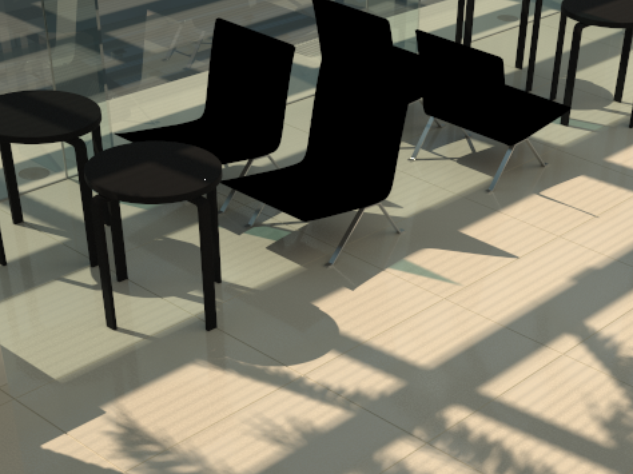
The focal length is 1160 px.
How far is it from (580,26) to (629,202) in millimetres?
1509

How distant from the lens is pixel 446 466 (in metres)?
5.27

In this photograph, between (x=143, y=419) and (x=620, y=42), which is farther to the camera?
(x=620, y=42)

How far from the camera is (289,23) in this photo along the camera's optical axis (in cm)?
901

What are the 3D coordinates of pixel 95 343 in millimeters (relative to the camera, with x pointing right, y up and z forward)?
(-1140, -554, 6183)

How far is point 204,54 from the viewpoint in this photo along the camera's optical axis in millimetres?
8520

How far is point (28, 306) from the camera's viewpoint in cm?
652

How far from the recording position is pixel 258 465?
527cm

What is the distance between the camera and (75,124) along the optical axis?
670cm

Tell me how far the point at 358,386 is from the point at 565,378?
42.5 inches

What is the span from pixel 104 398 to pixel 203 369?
530 millimetres

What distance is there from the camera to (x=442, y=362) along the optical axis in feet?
19.9

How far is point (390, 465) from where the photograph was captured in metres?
5.27

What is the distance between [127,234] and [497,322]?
2.32 meters

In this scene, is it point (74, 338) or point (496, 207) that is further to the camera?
point (496, 207)

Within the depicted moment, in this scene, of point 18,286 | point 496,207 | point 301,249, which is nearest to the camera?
point 18,286

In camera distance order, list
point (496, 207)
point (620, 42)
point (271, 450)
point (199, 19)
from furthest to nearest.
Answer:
1. point (620, 42)
2. point (199, 19)
3. point (496, 207)
4. point (271, 450)

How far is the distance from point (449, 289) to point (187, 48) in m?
2.71

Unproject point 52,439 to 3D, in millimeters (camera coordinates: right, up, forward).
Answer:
(-1219, -926, 5429)

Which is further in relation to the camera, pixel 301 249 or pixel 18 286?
pixel 301 249

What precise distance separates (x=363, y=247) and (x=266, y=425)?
1.93m

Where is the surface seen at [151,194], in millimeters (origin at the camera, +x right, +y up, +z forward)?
(-791, 186, 5953)

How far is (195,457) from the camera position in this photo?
5321 millimetres
